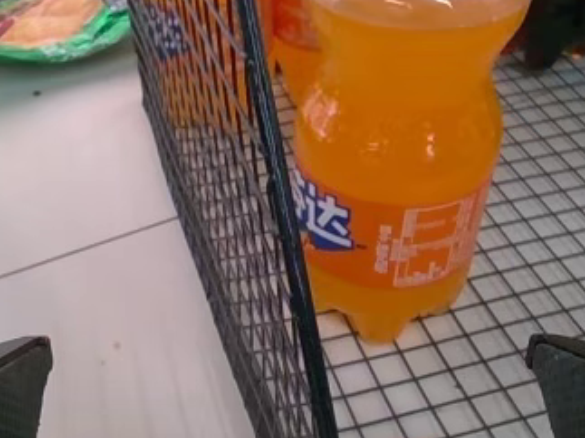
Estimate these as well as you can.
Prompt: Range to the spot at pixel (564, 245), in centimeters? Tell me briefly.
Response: Maybe 29.8cm.

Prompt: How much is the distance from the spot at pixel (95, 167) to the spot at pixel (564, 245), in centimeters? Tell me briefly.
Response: Roughly 20.5cm in a straight line.

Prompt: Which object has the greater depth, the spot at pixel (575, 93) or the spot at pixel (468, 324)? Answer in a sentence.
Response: That would be the spot at pixel (575, 93).

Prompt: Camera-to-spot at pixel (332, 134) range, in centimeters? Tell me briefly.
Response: Maybe 20.8cm.

